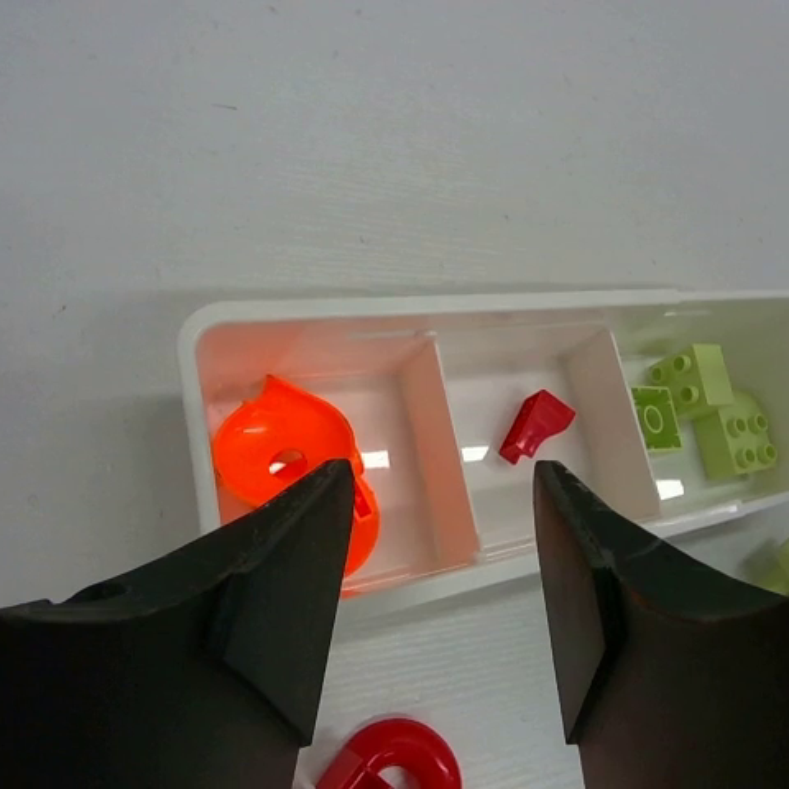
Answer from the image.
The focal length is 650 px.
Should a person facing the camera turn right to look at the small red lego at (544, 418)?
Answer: No
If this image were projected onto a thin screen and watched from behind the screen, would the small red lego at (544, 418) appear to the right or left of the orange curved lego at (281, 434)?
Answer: Left
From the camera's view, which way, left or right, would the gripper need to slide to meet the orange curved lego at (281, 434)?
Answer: Left
